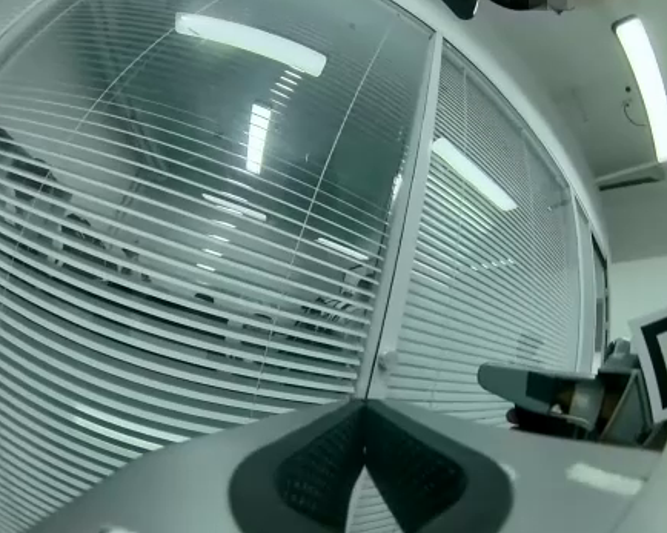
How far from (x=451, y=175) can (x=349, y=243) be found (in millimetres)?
355

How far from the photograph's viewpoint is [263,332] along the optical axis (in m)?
0.315

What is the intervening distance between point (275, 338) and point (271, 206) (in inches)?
7.67

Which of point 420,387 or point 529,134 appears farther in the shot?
point 529,134

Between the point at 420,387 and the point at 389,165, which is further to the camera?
the point at 389,165

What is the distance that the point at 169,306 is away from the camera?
278mm

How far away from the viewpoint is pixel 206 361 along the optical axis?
0.277 m

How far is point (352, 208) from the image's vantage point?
401 mm

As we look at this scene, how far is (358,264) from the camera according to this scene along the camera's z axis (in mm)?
387

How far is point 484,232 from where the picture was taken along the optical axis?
538mm

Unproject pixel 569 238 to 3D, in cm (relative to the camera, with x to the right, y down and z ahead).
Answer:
(117.7, -17.4, 82.4)

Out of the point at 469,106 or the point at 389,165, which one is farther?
the point at 469,106

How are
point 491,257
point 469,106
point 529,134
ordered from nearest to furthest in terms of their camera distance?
point 491,257
point 469,106
point 529,134

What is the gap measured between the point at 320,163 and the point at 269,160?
0.281ft

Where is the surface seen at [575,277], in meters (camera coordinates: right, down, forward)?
(1.198, 0.024, 0.794)

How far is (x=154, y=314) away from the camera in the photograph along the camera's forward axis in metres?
0.264

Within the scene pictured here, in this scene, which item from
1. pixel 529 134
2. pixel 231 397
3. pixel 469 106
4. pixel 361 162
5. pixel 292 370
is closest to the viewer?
pixel 231 397

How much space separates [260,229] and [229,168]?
10.8cm

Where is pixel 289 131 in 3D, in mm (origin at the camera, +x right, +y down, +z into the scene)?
(-80, -235, 382)

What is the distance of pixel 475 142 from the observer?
1.991 ft

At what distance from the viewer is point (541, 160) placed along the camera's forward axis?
853 millimetres

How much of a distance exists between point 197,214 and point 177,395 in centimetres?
24.5

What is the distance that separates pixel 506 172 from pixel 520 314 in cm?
49.0
